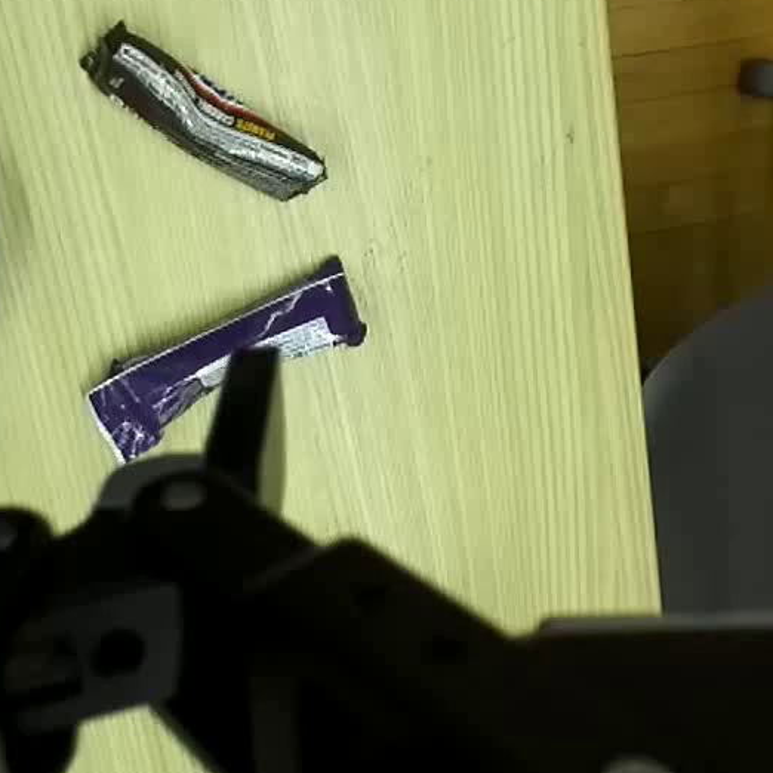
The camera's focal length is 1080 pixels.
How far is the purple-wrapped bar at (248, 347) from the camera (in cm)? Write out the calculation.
Physical span: about 14.3 cm
Edge pixels: (97, 424), (351, 295)
Span in the image = sqrt((351 - 97)^2 + (424 - 295)^2) = 285 px
Depth = focal length * physical span / span in the image = 1080 * 14.3 / 285 = 54.2 cm
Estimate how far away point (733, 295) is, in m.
1.529
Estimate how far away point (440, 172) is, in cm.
57.8
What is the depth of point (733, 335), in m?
0.897
